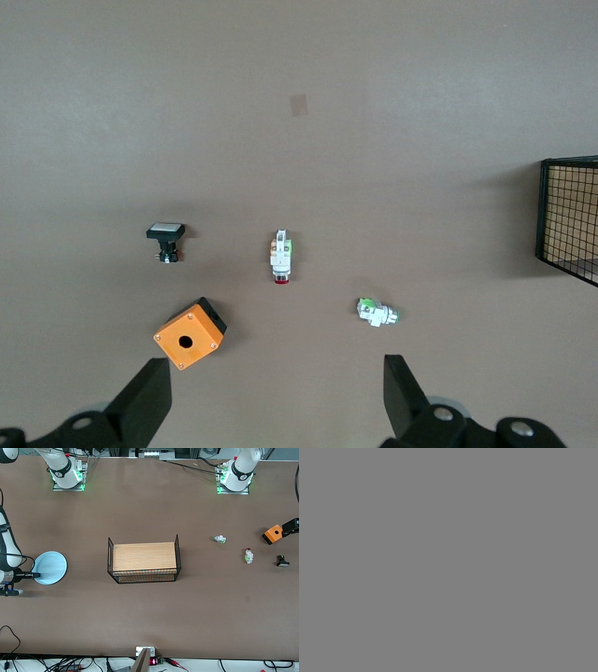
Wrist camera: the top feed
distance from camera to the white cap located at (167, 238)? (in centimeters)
The depth is 55.2 cm.
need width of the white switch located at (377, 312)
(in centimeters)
3.8 cm wide.
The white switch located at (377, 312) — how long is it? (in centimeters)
close to 6.8 cm
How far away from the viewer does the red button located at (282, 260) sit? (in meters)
Its depth is about 0.550 m.
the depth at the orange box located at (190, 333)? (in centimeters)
Looks like 54.8 cm.
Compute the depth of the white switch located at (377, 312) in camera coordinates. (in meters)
I'd say 0.565 m.
